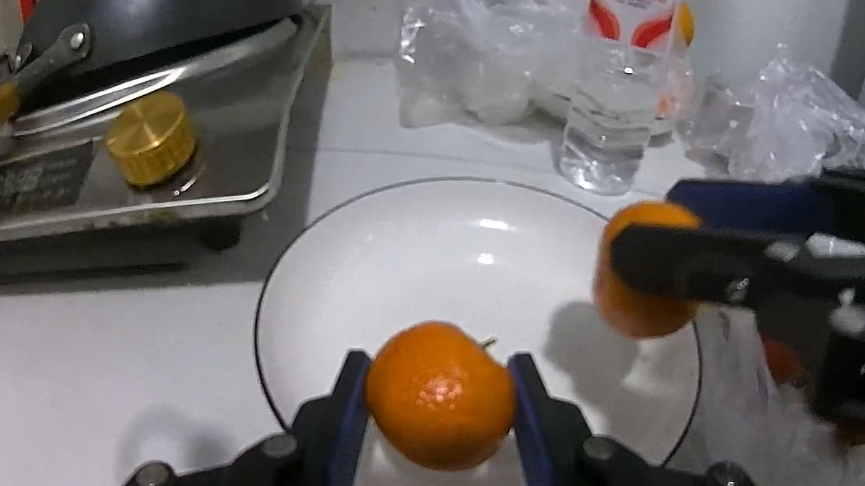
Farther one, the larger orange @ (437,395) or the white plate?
the white plate
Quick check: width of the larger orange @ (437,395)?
3.7 cm
